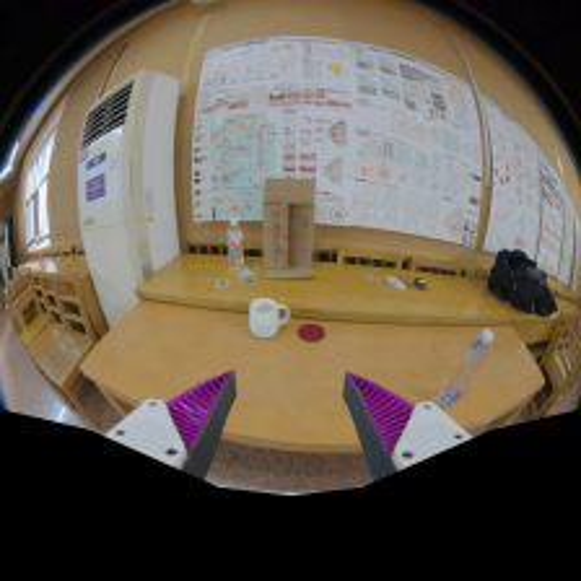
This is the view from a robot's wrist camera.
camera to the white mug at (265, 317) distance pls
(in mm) 639 mm
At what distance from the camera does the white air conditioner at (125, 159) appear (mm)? 628 mm
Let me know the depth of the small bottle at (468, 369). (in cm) 36.9 cm
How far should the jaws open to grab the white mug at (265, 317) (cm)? 11.2 cm
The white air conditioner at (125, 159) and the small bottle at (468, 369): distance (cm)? 134.5 cm
